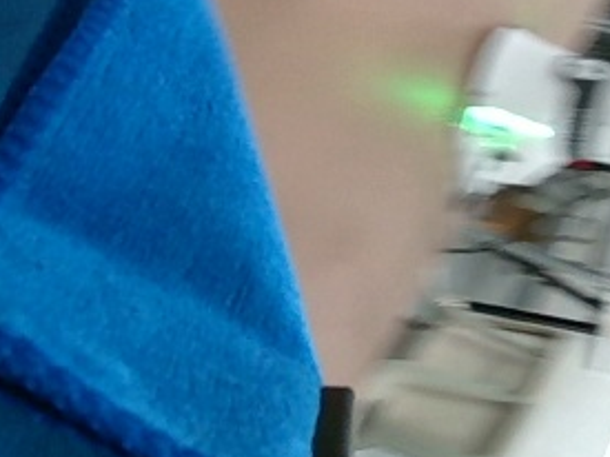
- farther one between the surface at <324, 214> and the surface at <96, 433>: the surface at <324, 214>
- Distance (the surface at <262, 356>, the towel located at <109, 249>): 3.8cm
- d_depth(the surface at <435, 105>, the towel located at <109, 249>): 72.8cm
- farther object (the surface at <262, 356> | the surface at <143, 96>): the surface at <143, 96>
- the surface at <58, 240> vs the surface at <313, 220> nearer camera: the surface at <58, 240>
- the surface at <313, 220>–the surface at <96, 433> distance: 60.7cm
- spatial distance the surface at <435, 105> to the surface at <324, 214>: 22.2cm
